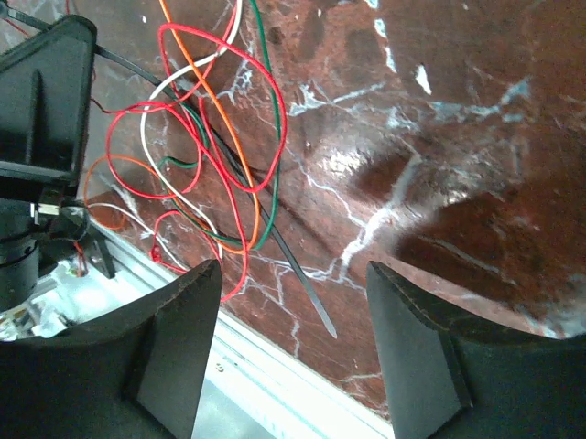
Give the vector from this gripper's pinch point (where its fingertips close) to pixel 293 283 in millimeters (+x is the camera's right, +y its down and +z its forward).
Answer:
(5, 19, 64)

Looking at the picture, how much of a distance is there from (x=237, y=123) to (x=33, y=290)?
0.715 ft

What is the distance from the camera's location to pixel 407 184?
0.136 metres

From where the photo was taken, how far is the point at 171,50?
0.633ft

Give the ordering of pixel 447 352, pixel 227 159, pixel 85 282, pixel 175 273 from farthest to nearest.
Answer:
pixel 85 282 > pixel 175 273 > pixel 227 159 > pixel 447 352

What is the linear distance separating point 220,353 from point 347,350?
164mm

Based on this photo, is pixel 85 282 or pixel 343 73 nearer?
pixel 343 73

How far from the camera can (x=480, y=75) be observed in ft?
0.346

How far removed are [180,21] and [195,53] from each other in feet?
0.054

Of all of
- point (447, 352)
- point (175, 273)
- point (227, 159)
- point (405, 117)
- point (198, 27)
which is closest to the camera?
point (447, 352)

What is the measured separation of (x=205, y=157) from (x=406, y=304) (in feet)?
0.523

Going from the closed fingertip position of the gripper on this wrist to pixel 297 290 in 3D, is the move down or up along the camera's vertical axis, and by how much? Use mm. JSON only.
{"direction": "down", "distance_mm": 22}

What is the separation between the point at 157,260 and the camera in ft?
1.094

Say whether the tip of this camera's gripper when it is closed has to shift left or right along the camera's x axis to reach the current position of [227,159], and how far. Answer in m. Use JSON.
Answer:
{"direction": "left", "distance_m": 0.032}

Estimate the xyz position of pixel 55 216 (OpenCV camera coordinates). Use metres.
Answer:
(-0.133, -0.003, 0.197)

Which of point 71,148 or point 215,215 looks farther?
point 215,215

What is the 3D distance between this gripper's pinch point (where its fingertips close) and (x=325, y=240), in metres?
0.037

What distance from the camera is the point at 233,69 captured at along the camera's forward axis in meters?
0.169

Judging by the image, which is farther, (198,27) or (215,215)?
(215,215)

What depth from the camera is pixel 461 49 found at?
106mm

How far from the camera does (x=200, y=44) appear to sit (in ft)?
0.580

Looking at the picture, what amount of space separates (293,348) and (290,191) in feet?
0.399

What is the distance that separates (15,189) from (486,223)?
0.762ft

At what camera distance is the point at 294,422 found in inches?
11.53

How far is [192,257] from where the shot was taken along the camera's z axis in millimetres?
287

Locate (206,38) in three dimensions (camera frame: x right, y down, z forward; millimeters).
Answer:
(-43, -89, 172)

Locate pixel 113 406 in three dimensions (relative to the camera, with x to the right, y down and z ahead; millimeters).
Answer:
(-33, 33, 64)
